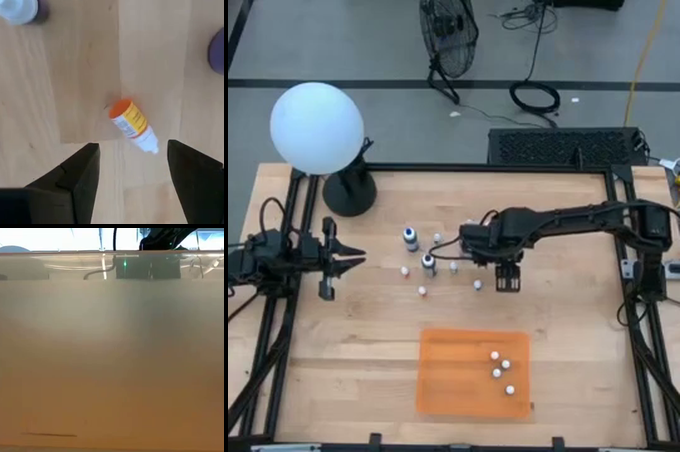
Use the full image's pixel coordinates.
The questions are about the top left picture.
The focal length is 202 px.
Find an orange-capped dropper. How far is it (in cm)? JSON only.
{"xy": [132, 125], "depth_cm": 13.4}
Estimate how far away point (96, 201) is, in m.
0.176
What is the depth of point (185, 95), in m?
0.147
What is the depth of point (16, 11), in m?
0.090
